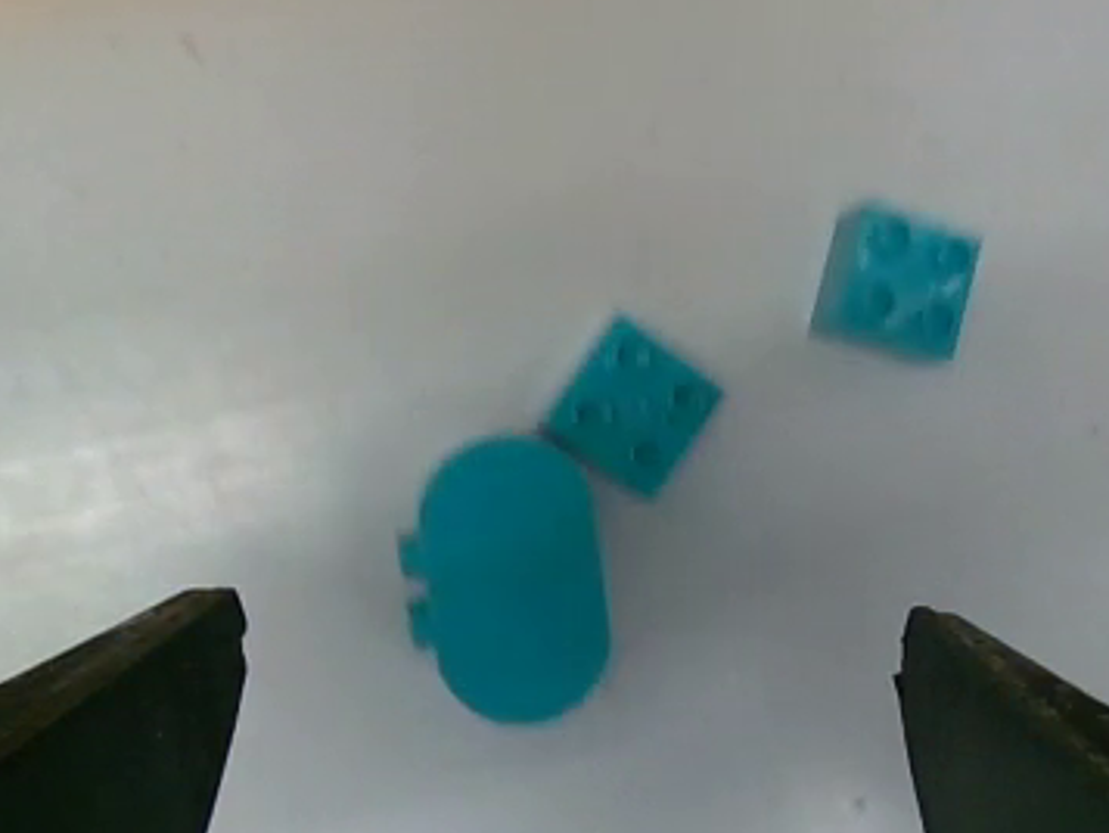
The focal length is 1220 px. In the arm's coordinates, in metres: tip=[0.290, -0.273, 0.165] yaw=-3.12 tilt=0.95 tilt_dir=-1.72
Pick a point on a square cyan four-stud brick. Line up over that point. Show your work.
Square cyan four-stud brick: at (635, 405)
Going straight down, the gripper lands at: (461, 598)
Error right in the picture ≈ 0.040 m
Error up in the picture ≈ 0.044 m
Picture right, in the arm's axes = (cos(yaw), sin(yaw)) = (cos(-3.12), sin(-3.12)) = (-1.000, -0.022)
Picture up, in the arm's axes = (-sin(yaw), cos(yaw)) = (0.022, -1.000)
Move = error right · picture right + error up · picture up = 0.040 · (-1.000, -0.022) + 0.044 · (0.022, -1.000) = (-0.039, -0.045) m
Goal = tip + move = (0.290, -0.273) + (-0.039, -0.045) = (0.251, -0.318) m
Distance to move = √((-0.039)² + (-0.045)²) = 0.060 m
Already lined up (within 0.02 m)? 0.060 ≥ 0.02, so no
